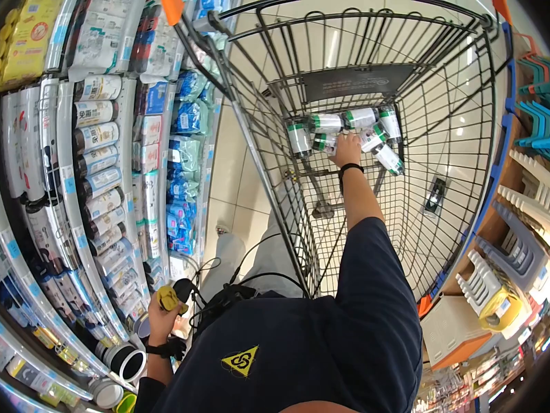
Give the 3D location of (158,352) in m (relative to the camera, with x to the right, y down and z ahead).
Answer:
(-0.272, 0.360, 0.363)

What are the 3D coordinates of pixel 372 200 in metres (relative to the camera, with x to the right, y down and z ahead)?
(0.212, -0.011, 0.422)

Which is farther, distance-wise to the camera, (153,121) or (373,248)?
(153,121)

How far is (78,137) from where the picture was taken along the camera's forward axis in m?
0.37

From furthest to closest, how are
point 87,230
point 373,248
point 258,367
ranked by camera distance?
1. point 87,230
2. point 373,248
3. point 258,367

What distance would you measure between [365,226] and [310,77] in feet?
1.24

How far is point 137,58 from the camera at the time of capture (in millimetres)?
500

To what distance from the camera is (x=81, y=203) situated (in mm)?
441

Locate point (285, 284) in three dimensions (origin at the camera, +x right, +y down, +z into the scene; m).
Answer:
(0.031, 0.227, 0.584)

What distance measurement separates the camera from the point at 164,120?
75.1 cm

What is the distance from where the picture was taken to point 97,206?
0.51m

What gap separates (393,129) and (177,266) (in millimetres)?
1365

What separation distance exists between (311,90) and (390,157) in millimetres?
394

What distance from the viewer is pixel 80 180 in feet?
1.41

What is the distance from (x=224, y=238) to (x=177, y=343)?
0.84 meters

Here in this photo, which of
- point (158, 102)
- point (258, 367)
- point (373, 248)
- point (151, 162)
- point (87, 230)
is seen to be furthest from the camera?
point (151, 162)

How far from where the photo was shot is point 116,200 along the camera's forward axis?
1.924 feet

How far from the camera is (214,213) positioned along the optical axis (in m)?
1.41

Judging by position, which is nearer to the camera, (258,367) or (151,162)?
(258,367)

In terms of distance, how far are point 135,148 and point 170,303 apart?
649mm

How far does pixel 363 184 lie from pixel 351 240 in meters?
0.15

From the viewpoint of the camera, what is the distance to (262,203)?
1.33 meters

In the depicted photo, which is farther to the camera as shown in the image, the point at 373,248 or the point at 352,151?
the point at 352,151
